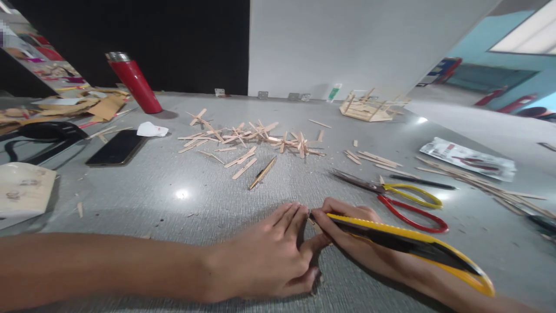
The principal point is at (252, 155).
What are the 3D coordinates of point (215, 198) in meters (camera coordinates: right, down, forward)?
(-0.070, 0.108, 0.266)

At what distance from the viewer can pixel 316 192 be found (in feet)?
0.934

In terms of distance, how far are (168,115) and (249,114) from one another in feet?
0.981

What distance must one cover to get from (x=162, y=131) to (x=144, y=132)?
1.76 inches

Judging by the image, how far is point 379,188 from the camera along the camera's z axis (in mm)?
290

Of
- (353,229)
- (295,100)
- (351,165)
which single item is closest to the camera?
(353,229)

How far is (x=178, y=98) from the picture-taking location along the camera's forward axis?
64.4 centimetres

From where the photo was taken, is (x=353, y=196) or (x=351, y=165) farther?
(x=351, y=165)

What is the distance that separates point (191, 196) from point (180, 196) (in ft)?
0.072

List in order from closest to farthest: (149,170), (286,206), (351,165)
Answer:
(286,206) < (149,170) < (351,165)

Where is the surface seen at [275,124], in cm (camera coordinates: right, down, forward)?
(6.6, -12.0, 41.1)

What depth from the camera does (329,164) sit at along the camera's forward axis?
35.2 cm

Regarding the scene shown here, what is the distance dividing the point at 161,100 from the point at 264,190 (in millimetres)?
684

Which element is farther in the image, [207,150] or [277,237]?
[207,150]

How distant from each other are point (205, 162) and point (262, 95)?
23.22 inches

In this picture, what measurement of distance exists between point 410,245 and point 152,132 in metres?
0.535

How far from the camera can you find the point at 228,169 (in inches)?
12.76

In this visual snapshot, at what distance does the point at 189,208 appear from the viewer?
248 millimetres

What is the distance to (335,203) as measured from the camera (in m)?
0.201

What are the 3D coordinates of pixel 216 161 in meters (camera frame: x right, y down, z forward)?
(-0.089, 0.021, 0.341)

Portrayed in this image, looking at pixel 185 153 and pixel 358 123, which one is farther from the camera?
pixel 358 123

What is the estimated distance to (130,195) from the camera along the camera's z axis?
0.869ft

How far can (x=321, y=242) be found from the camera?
8.04 inches
